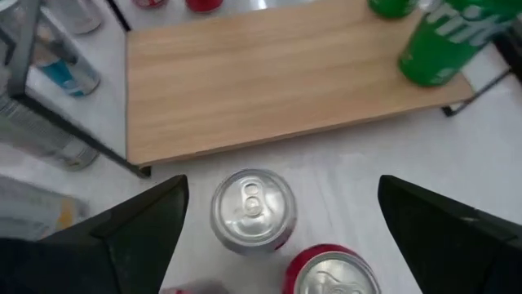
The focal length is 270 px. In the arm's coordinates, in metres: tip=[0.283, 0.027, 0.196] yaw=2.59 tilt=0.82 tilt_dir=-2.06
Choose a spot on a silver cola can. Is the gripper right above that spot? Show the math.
Silver cola can: pixel (254, 209)
Spot straight below the gripper: (280, 224)
Offset right in the image ≈ -0.017 m
Offset up in the image ≈ 0.010 m
Image right, in the arm's axes = (cos(yaw), sin(yaw)) = (cos(2.59), sin(2.59)) = (-0.852, 0.524)
Image up, in the arm's axes = (-sin(yaw), cos(yaw)) = (-0.524, -0.852)
Move = offset right × image right + offset up × image up = -0.017 × (-0.852, 0.524) + 0.010 × (-0.524, -0.852) = (0.009, -0.017) m
New position = tip + move = (0.283, 0.027) + (0.009, -0.017) = (0.292, 0.010) m
Distance to move = √(0.009² + (-0.017)²) = 0.019 m
Lined up (within 0.02 m)? 0.019 < 0.02, so yes
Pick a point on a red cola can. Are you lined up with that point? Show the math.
Red cola can: pixel (327, 269)
Spot straight below the gripper: (280, 224)
Offset right in the image ≈ 0.030 m
Offset up in the image ≈ -0.027 m
Image right, in the arm's axes = (cos(yaw), sin(yaw)) = (cos(2.59), sin(2.59)) = (-0.852, 0.524)
Image up, in the arm's axes = (-sin(yaw), cos(yaw)) = (-0.524, -0.852)
Move = offset right × image right + offset up × image up = 0.030 × (-0.852, 0.524) + (-0.027) × (-0.524, -0.852) = (-0.011, 0.039) m
New position = tip + move = (0.283, 0.027) + (-0.011, 0.039) = (0.272, 0.066) m
Distance to move = √((-0.011)² + 0.039²) = 0.041 m
Lined up (within 0.02 m)? 0.041 ≥ 0.02, so no
